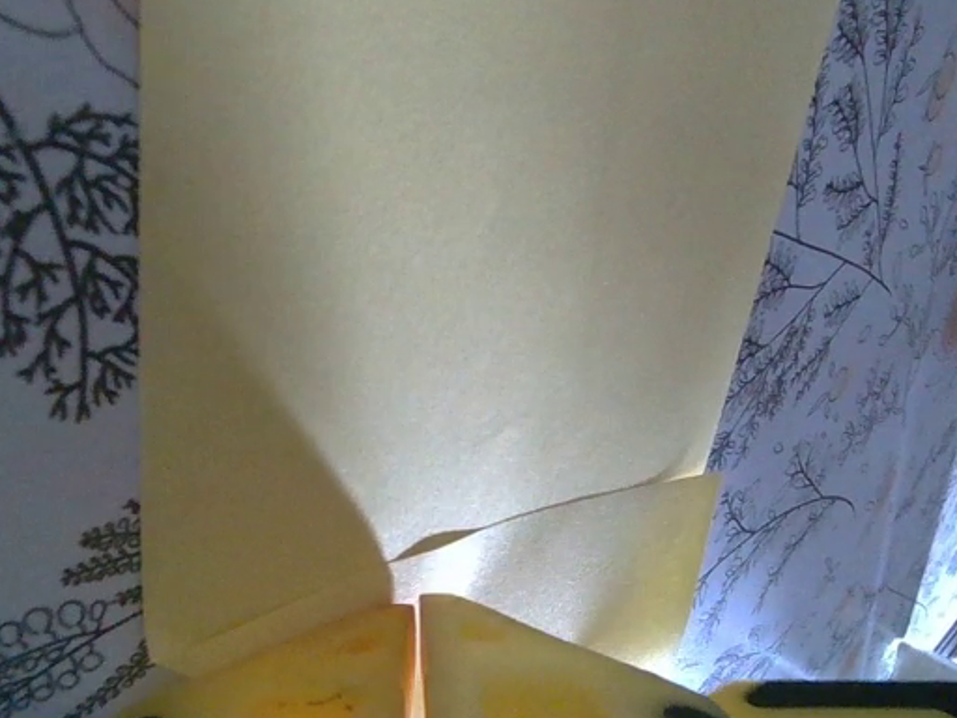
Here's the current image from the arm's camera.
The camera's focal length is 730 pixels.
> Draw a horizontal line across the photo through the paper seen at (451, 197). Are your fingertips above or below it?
below
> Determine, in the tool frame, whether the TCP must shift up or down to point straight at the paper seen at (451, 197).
up
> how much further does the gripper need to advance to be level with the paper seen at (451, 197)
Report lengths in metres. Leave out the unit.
0.005
